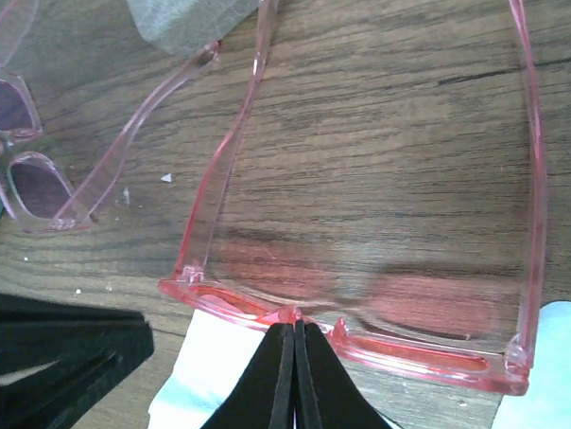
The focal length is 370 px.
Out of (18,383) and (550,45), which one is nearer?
(550,45)

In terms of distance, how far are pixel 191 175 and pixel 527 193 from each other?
6.36 inches

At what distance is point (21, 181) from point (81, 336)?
0.152 m

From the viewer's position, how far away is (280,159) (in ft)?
0.596

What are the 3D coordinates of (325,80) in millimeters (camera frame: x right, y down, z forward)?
(19, -62, 169)

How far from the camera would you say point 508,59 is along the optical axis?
0.135m

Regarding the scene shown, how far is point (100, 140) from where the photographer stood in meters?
0.245

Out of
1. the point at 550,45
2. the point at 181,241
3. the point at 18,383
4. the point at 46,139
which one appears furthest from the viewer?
the point at 46,139

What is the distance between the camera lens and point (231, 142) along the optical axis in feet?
0.641

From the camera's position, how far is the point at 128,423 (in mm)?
241

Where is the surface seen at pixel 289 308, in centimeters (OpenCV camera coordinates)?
(0.2, 4.5, 17.7)

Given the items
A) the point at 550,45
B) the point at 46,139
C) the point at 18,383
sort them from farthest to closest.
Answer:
the point at 46,139 → the point at 18,383 → the point at 550,45

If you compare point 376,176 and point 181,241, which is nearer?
point 376,176

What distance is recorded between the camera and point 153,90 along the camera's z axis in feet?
0.724

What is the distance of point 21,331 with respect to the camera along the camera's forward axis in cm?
12.3

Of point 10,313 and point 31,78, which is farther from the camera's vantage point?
point 31,78

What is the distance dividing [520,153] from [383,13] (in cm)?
8.1

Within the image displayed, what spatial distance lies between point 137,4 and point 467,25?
0.150 m

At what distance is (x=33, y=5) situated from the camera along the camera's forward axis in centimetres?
27.7

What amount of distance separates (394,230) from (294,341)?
8.7cm

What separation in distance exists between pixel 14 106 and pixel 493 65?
0.335m

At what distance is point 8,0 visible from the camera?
0.960 feet

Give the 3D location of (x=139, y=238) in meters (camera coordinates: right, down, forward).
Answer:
(-0.091, 0.015, 0.230)
